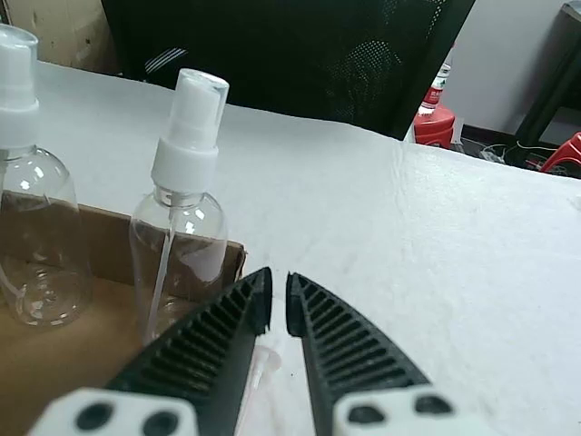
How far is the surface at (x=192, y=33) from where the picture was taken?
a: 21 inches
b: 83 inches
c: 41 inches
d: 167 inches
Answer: a
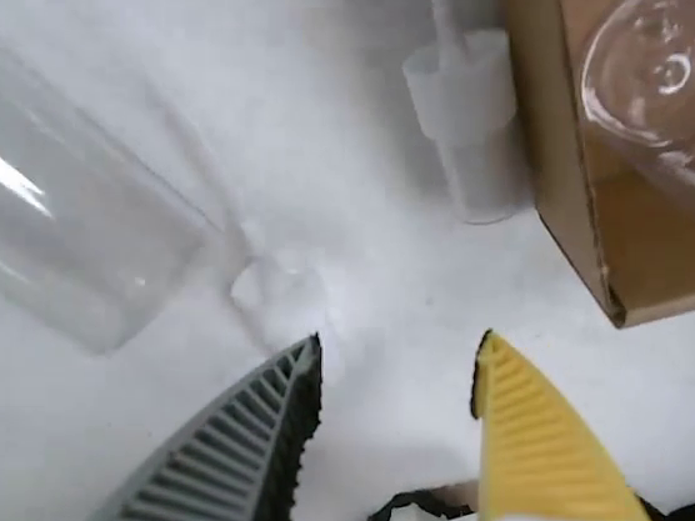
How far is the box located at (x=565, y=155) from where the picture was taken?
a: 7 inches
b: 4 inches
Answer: b
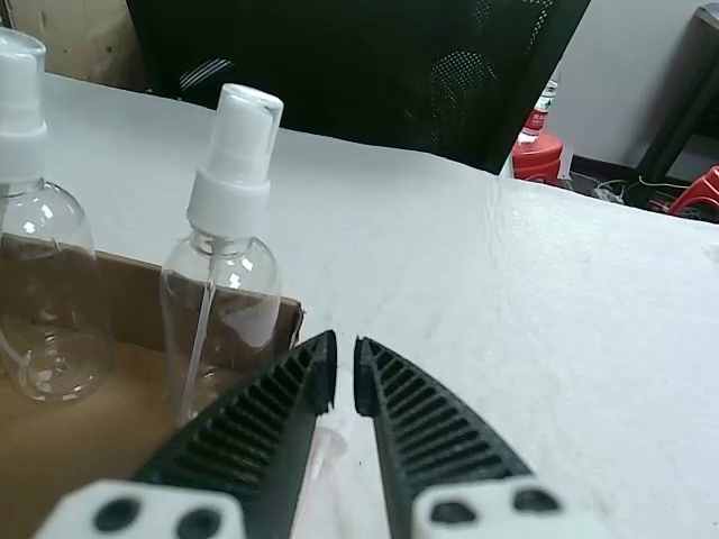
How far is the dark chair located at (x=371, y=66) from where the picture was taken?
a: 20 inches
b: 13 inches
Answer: a
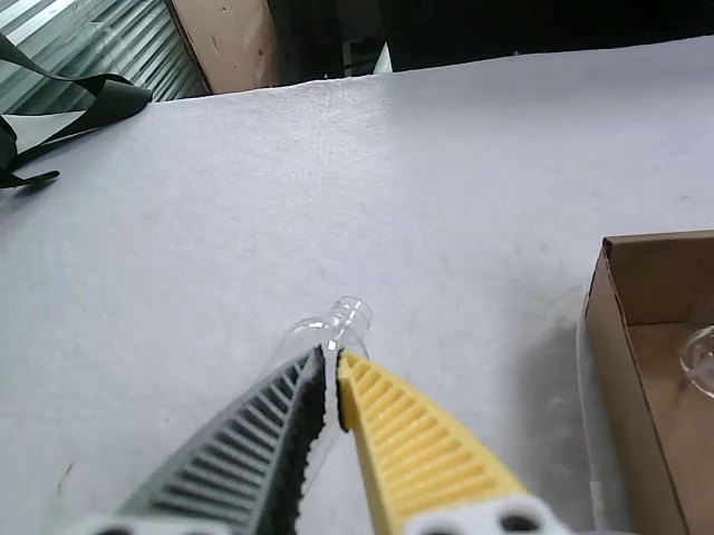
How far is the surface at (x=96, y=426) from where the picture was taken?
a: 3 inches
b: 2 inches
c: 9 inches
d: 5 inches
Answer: c
